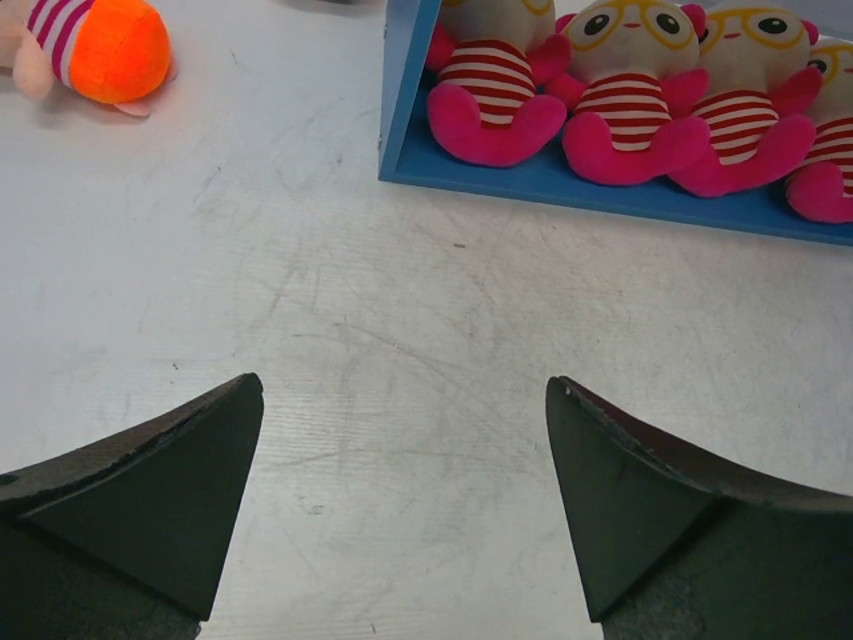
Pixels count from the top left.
Which would survive longer if the image were gradually cropped from the left: the peach-headed toy at (x=632, y=86) or the plush toy at (x=496, y=50)?
Answer:
The peach-headed toy
To bring the plush toy at (x=496, y=50) horizontally closer to the peach-headed toy at (x=632, y=86), is moving it rightward in the image the wrong way?
Answer:
No
